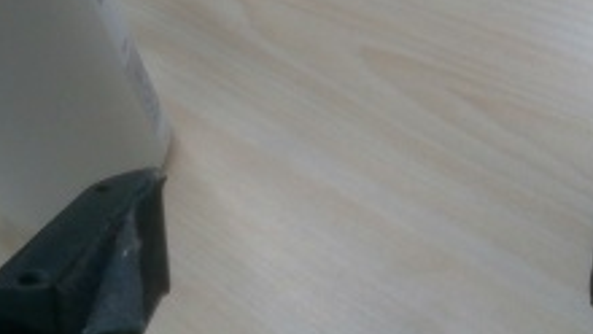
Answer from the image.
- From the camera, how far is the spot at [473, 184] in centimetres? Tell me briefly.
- 19.6cm from the camera.
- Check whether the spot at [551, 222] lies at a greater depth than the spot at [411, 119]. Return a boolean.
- false
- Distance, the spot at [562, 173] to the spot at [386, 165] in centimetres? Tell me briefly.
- About 5.9cm.
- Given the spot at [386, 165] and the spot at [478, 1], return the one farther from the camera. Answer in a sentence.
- The spot at [478, 1] is the more distant one.
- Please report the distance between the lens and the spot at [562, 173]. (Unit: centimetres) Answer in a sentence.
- It's about 19.2cm away.
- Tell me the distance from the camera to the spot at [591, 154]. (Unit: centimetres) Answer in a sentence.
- It's 19.4cm away.
